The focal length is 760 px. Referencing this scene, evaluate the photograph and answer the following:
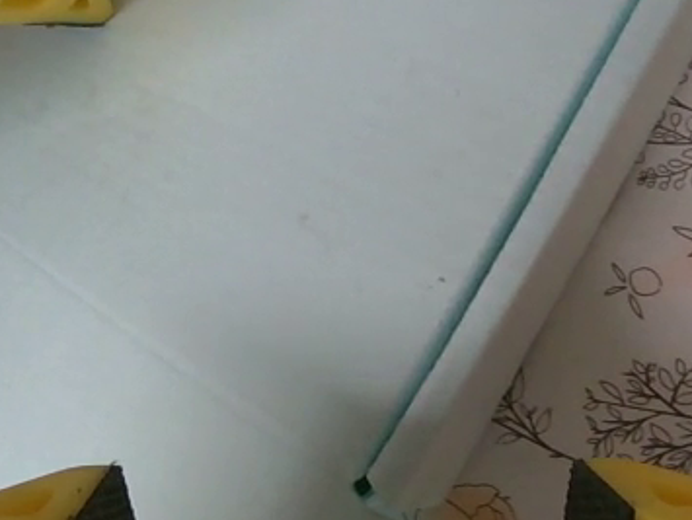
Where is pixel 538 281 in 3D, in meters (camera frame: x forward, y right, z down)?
(0.126, 0.032, 0.003)

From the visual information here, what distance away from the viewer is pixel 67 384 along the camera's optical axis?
139mm

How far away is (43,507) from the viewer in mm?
80

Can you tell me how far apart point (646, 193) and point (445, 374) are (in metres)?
0.064

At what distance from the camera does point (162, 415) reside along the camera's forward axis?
13.0 centimetres

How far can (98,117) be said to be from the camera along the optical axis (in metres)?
0.151

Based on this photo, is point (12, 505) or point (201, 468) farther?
point (201, 468)

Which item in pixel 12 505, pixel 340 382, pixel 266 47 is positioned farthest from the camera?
pixel 266 47

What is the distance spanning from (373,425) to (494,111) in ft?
0.173

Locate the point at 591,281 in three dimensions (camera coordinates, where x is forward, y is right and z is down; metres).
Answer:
(0.150, 0.048, 0.004)

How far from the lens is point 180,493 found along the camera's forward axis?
4.94 inches

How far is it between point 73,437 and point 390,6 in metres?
0.095

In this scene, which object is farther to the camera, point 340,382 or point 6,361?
point 6,361

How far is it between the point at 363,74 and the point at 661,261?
68mm

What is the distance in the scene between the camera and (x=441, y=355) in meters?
0.116

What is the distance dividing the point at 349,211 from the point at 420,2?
0.039 metres

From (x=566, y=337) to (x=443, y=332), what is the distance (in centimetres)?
4.2

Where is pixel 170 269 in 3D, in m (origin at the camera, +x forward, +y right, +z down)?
(0.135, -0.031, 0.002)

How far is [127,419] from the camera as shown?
0.133m

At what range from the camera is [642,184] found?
5.93 inches

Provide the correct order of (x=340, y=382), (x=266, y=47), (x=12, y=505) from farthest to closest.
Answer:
1. (x=266, y=47)
2. (x=340, y=382)
3. (x=12, y=505)

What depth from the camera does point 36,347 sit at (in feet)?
0.472

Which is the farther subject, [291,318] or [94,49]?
[94,49]
